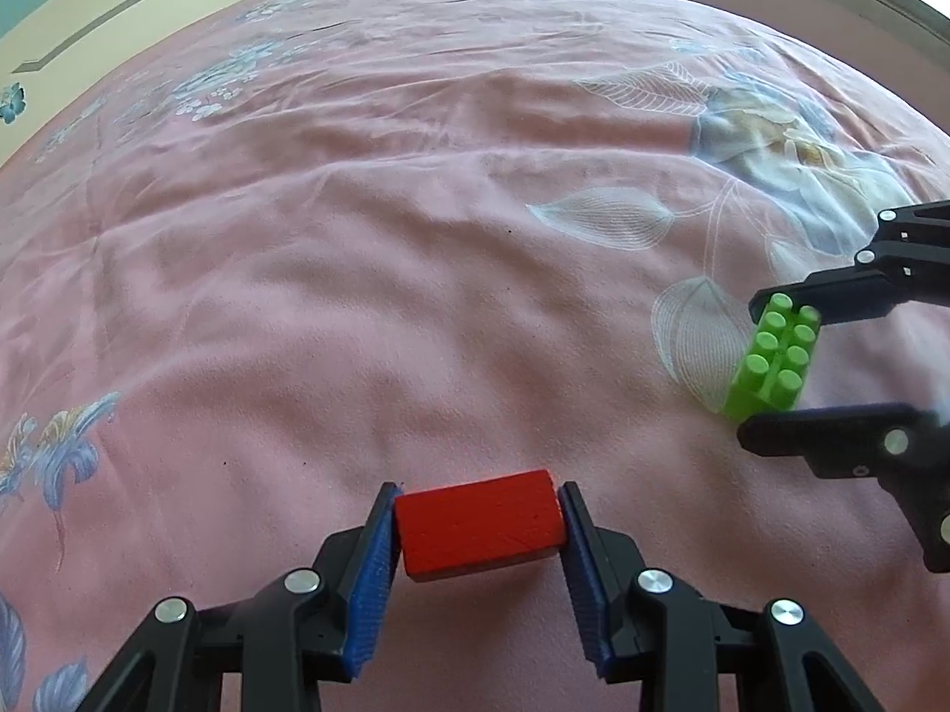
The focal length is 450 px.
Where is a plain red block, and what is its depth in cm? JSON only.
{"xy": [478, 522], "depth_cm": 10.3}
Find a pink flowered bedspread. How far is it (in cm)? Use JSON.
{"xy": [346, 248], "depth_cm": 19.3}
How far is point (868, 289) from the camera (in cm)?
10.4
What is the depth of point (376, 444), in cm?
14.7
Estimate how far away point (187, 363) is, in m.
0.161
